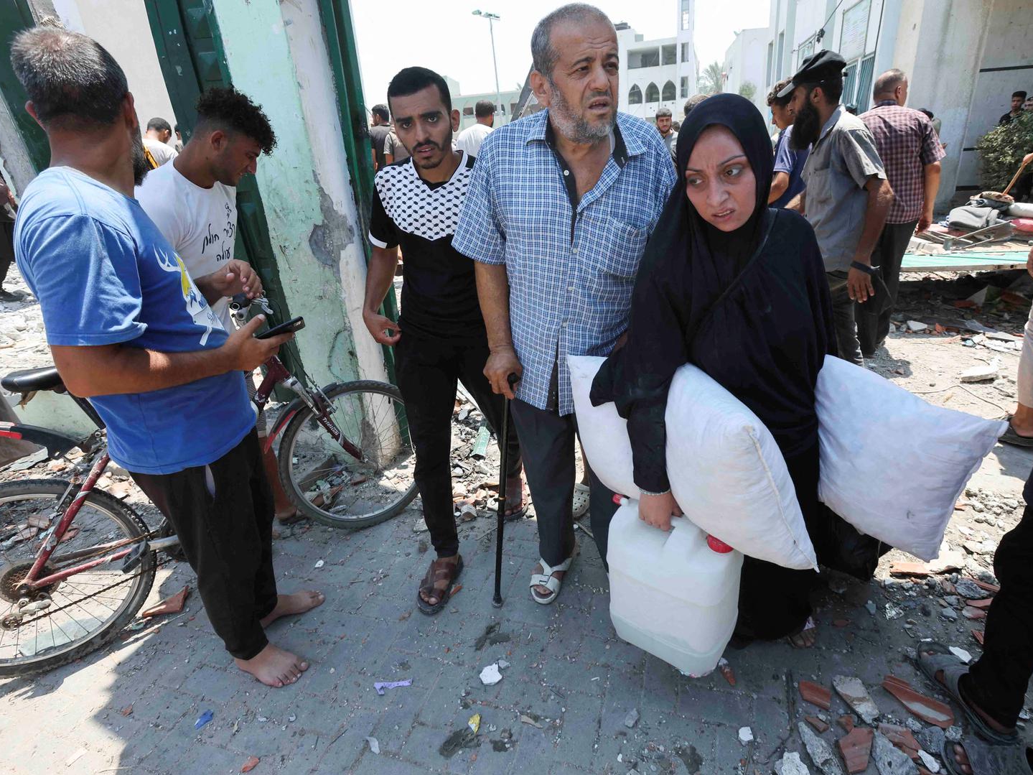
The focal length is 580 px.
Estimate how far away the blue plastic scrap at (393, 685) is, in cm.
230.9
